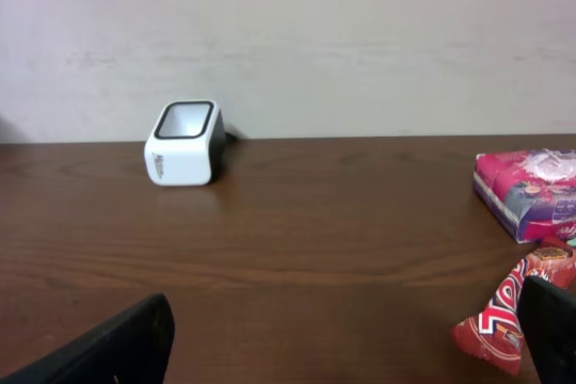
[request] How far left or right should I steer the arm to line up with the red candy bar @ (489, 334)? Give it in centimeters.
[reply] 10.9 cm right
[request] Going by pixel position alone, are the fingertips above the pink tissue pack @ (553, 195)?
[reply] no
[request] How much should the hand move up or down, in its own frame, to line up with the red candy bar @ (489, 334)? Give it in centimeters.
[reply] 12.3 cm down
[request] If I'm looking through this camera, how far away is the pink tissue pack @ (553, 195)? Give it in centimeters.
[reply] 34.2 cm
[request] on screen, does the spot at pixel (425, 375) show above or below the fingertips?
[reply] below
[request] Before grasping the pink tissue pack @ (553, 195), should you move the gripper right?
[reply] yes
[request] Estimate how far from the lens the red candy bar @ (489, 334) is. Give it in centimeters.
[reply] 24.4 cm
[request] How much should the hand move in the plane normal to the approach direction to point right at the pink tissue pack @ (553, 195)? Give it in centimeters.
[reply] 21.5 cm right and 7.5 cm down
